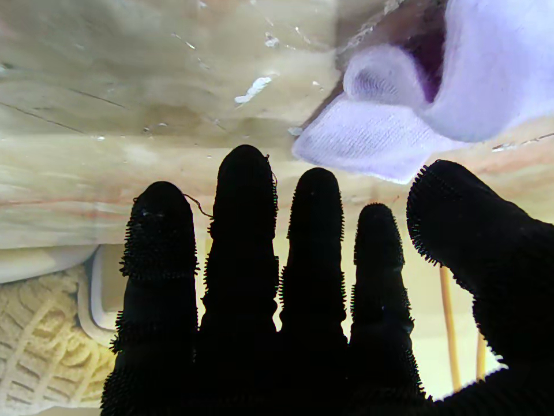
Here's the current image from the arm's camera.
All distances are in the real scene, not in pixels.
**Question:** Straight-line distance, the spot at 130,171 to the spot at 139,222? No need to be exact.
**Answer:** 3 inches.

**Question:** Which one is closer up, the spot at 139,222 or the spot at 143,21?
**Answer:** The spot at 143,21.

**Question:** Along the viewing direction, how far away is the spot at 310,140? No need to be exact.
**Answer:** 5 inches.

